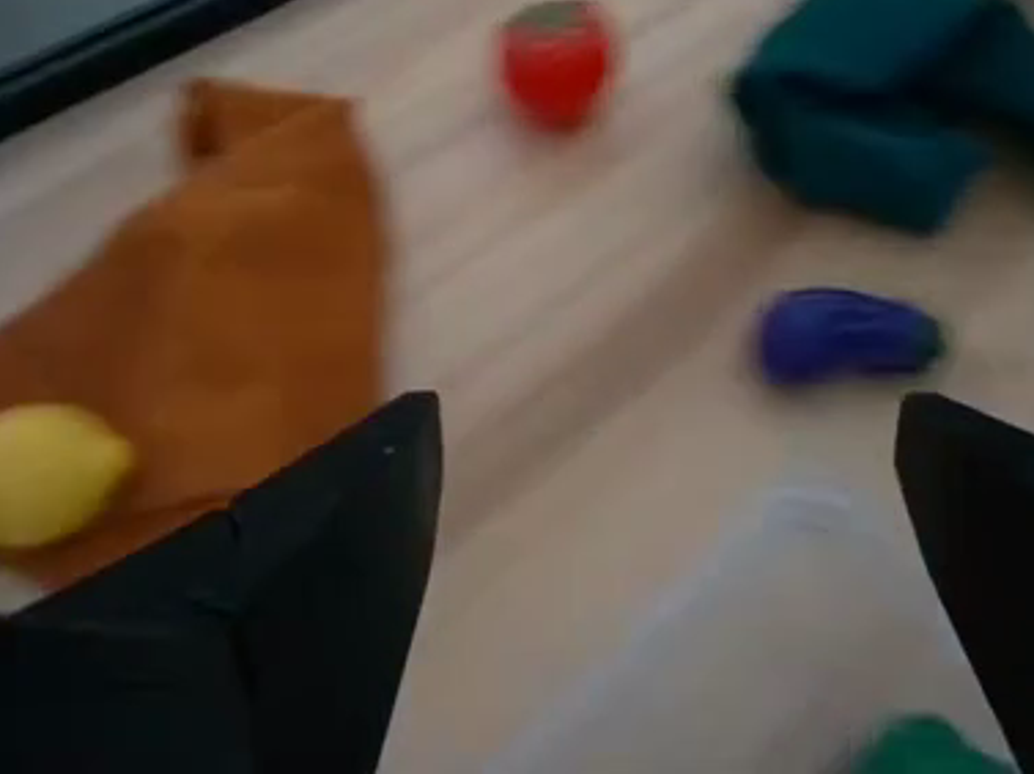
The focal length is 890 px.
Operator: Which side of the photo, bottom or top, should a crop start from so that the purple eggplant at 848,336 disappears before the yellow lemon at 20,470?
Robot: top
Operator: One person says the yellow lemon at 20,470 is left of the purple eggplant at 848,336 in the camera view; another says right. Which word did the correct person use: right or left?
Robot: left
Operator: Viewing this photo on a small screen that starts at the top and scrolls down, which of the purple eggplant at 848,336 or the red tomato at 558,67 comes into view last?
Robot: the purple eggplant
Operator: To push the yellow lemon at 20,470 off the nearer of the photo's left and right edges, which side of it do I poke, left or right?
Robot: right
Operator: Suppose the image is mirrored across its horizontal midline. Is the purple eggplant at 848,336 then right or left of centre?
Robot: right
